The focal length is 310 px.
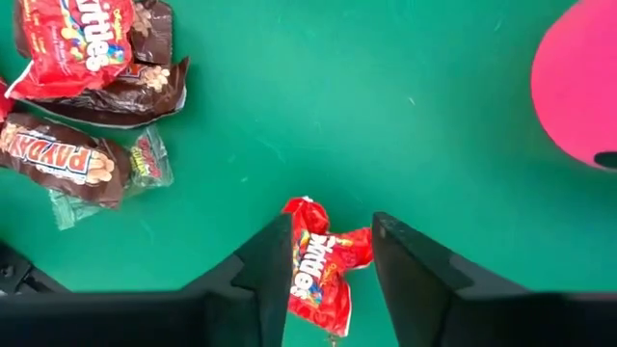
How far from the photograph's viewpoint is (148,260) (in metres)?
0.201

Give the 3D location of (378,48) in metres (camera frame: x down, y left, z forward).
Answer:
(-0.077, -0.044, 0.195)

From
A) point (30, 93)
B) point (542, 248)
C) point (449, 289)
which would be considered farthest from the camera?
point (542, 248)

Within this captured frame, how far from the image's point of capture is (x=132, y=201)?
200 millimetres

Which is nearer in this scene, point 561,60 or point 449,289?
point 449,289

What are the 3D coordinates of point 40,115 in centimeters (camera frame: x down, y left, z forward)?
(-3.5, 16.6, 19.2)

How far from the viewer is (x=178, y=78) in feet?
0.593

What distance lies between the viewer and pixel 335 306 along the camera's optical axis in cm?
17.8

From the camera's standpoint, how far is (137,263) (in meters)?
0.201

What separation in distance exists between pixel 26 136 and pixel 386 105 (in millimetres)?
211

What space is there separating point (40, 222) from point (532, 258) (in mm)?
315

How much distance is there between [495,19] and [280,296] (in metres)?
0.210

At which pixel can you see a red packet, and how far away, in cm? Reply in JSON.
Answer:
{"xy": [323, 270], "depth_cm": 17.4}

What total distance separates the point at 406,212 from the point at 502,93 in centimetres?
9.5

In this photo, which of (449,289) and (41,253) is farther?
(41,253)

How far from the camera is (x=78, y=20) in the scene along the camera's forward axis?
0.531 ft

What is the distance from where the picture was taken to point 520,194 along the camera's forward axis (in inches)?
7.62

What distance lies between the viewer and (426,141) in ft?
0.640
